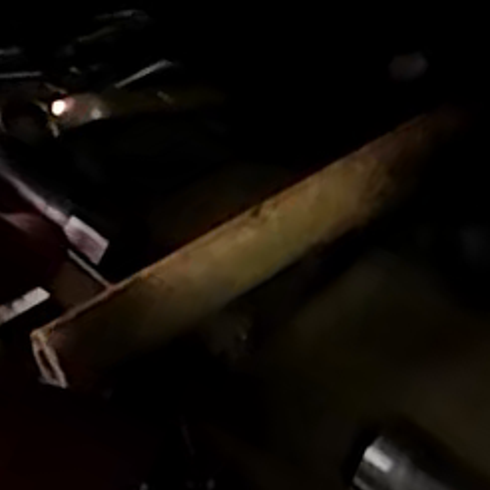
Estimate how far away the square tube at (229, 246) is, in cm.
34.8
